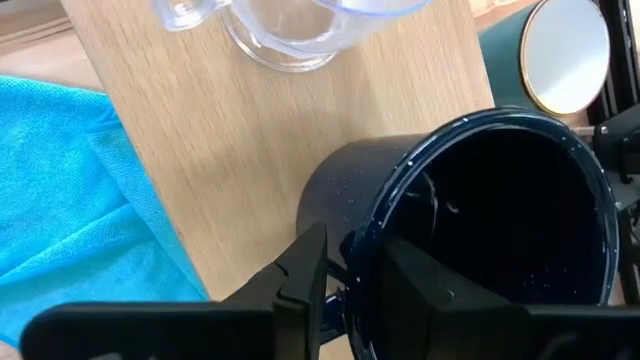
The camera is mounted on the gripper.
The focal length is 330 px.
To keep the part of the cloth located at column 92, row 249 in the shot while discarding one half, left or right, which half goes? right
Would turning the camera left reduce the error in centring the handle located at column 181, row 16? yes
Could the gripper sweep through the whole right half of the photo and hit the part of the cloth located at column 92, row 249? no
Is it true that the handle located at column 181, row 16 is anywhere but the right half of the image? yes
